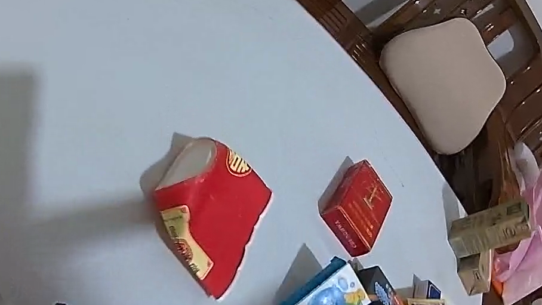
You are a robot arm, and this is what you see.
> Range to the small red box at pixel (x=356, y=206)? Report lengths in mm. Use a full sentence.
The small red box at pixel (x=356, y=206) is at a depth of 322 mm.
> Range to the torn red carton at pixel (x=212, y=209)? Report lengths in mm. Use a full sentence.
The torn red carton at pixel (x=212, y=209) is at a depth of 237 mm.
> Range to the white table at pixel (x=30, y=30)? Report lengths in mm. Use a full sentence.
The white table at pixel (x=30, y=30) is at a depth of 226 mm.
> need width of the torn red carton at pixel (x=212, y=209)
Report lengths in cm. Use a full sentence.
Measured across, the torn red carton at pixel (x=212, y=209) comes to 9 cm.
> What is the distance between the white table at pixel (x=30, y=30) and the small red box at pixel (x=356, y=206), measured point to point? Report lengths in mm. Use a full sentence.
From the white table at pixel (x=30, y=30) to the small red box at pixel (x=356, y=206) it is 314 mm.
